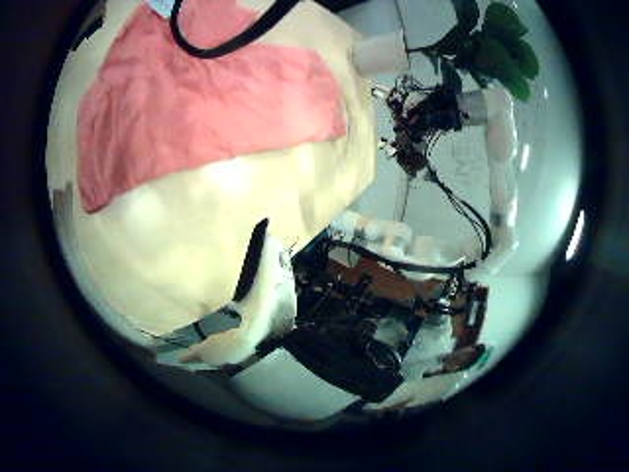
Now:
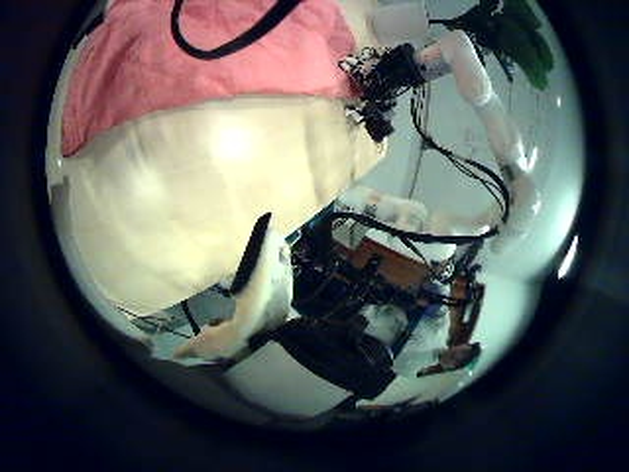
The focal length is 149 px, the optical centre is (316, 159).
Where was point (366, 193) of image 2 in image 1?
[355, 219]
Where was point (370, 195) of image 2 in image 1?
[358, 221]
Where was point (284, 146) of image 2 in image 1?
[277, 191]
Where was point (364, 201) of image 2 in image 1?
[353, 225]
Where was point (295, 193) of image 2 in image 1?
[289, 228]
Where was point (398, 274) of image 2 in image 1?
[394, 289]
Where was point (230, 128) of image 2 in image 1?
[232, 182]
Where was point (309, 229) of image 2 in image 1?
[305, 254]
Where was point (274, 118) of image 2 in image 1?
[268, 169]
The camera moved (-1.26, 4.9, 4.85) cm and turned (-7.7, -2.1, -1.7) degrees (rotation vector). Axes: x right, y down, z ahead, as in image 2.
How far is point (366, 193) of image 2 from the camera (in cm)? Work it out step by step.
In image 1: (355, 219)
Lens distortion: small
Corrected for the turn = (355, 219) rotated by (7.7, 2.1, 1.7) degrees = (358, 198)
Disparity in x = 358 − 366 = -8 px, too small to triangulate
Depth by eye ≈ 50.6 cm
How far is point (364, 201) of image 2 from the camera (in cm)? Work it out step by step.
In image 1: (353, 225)
Lens distortion: small
Corrected for the turn = (353, 225) rotated by (7.7, 2.1, 1.7) degrees = (355, 204)
Disparity in x = 355 − 364 = -9 px, too small to triangulate
Depth by eye ≈ 49.5 cm
